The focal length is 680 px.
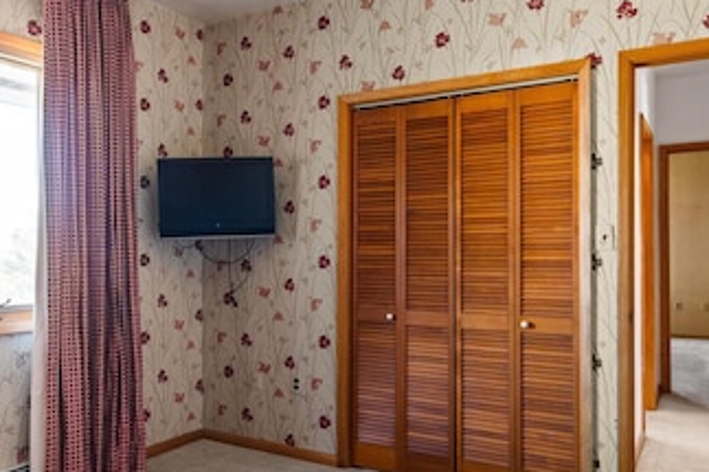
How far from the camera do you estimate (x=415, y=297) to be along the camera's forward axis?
142 inches

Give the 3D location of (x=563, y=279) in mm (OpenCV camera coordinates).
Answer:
(958, 208, 3219)

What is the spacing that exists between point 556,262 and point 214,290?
6.81 feet

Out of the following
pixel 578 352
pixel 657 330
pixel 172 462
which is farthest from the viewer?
pixel 657 330

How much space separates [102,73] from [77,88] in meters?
0.20

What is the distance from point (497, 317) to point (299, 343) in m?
1.18

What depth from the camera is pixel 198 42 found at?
167 inches

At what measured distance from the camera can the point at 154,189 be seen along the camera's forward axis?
12.6 ft

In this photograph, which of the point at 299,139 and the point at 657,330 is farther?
the point at 657,330

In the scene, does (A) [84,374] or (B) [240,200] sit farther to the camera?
(B) [240,200]

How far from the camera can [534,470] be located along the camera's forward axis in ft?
10.7

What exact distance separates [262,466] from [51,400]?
1.22 meters

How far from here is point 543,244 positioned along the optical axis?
129 inches

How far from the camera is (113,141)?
3.40 meters

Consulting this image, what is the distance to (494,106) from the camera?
341cm

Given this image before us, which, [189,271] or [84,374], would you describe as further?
[189,271]

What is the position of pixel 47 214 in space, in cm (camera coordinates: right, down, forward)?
(-142, -10, 305)

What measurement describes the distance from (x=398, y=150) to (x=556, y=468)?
1.76 m

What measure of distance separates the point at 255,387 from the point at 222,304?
0.55m

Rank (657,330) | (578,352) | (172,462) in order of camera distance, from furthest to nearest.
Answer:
(657,330) → (172,462) → (578,352)

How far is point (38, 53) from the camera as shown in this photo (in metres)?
3.17

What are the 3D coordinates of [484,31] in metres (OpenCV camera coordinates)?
(0.63, -1.00, 3.42)

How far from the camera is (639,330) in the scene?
4.36 meters
